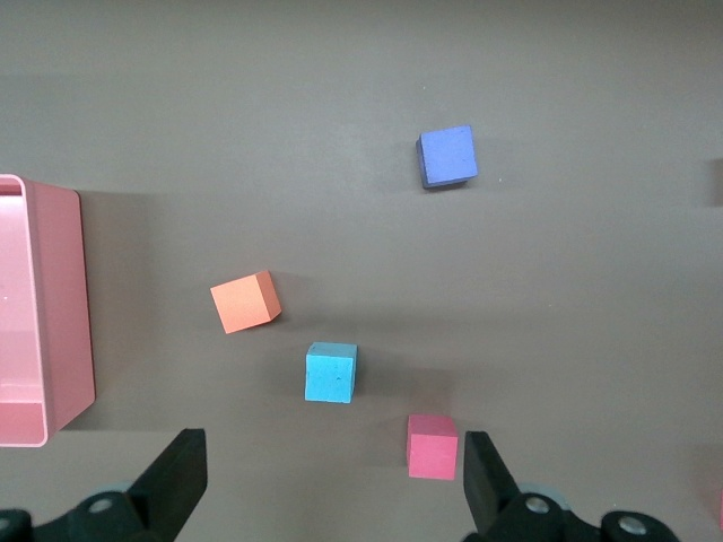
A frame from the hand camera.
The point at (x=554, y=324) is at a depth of 23.0 in.
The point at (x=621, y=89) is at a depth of 21.4 in.
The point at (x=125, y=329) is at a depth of 24.0 in.
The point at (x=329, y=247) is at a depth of 23.0 in.
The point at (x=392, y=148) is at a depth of 22.2 in.
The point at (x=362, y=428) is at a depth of 24.2 in.
